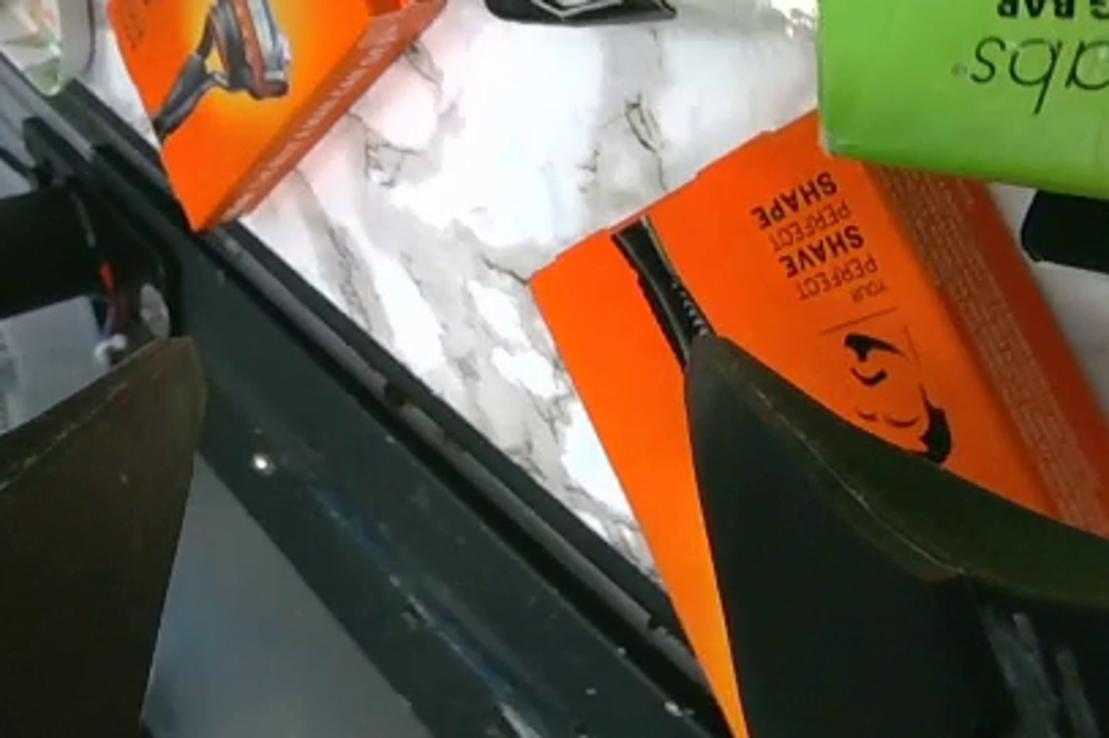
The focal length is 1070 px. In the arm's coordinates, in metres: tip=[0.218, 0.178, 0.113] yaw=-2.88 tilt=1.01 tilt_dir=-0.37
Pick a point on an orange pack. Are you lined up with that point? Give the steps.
Orange pack: pixel (878, 284)
Spot straight below the gripper: (774, 240)
Error right in the image ≈ 0.021 m
Error up in the image ≈ -0.002 m
Image right, in the arm's axes = (cos(yaw), sin(yaw)) = (cos(-2.88), sin(-2.88)) = (-0.966, -0.259)
Image up, in the arm's axes = (-sin(yaw), cos(yaw)) = (0.259, -0.966)
Move = error right · image right + error up · image up = 0.021 · (-0.966, -0.259) + (-0.002) · (0.259, -0.966) = (-0.021, -0.004) m
Goal = tip + move = (0.218, 0.178) + (-0.021, -0.004) = (0.197, 0.174) m
Length of the move = √((-0.021)² + (-0.004)²) = 0.021 m
Lined up (within 0.02 m)? 0.021 ≥ 0.02, so no
